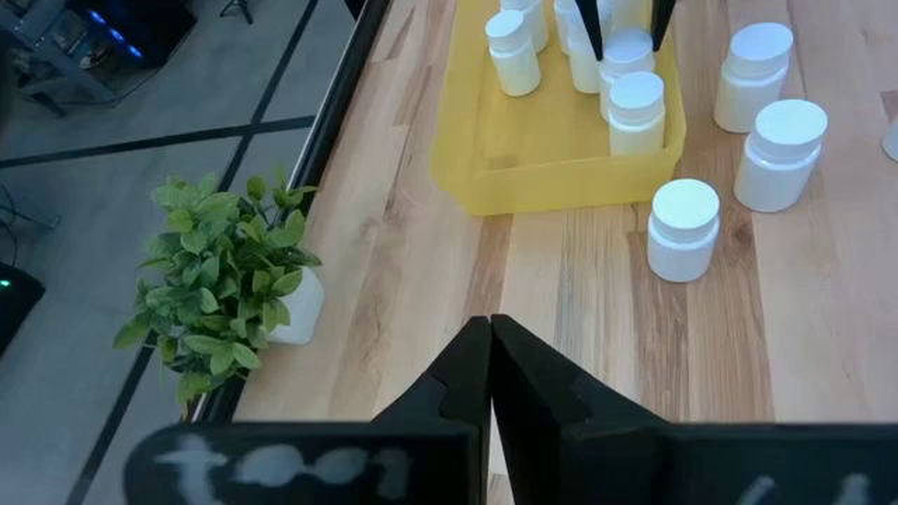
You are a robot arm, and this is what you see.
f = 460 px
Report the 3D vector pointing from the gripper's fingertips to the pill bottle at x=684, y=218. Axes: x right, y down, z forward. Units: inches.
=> [4.9, -1.6, 6.0]
